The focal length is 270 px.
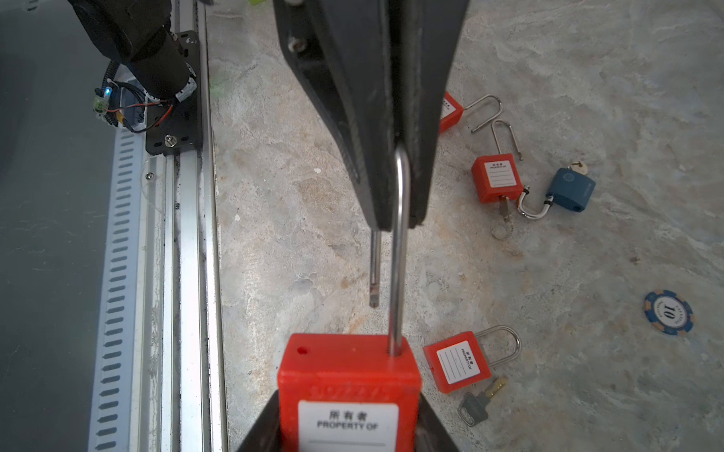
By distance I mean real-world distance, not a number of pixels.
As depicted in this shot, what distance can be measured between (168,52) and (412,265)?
1.236 ft

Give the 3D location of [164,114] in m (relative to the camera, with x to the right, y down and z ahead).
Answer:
(-0.263, -0.138, 0.348)

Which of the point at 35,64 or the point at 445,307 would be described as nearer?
the point at 445,307

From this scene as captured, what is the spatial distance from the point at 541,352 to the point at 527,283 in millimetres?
63

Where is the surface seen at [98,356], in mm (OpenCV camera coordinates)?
(-275, 126, 248)

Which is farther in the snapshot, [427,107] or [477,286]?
[477,286]

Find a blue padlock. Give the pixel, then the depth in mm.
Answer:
(570, 190), 314 mm

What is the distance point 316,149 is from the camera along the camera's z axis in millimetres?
350

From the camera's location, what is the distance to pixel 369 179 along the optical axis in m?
0.074

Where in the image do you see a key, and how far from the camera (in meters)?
(477, 404), 0.246 meters

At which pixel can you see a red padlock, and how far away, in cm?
[347, 378], 6.5 cm

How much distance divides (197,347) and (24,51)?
21.66 inches

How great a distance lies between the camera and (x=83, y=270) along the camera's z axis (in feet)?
0.922

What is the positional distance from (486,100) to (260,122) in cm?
29.8

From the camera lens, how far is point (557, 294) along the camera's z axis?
28.7 centimetres

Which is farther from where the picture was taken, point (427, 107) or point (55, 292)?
point (55, 292)

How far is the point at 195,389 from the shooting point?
24.3 cm

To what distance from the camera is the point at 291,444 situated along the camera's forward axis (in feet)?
0.215

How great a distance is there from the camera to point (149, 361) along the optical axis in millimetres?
248

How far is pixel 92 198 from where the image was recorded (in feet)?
1.036
